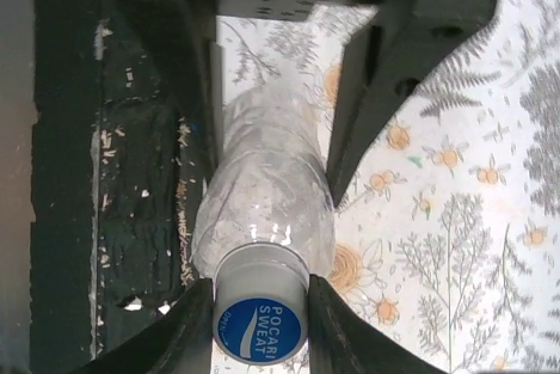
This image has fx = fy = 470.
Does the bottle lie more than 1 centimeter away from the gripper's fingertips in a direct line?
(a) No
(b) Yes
(b)
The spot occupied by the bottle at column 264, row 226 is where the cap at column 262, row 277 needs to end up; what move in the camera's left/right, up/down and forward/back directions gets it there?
0.1 centimeters to the right, then 1.5 centimeters up, then 2.4 centimeters forward.
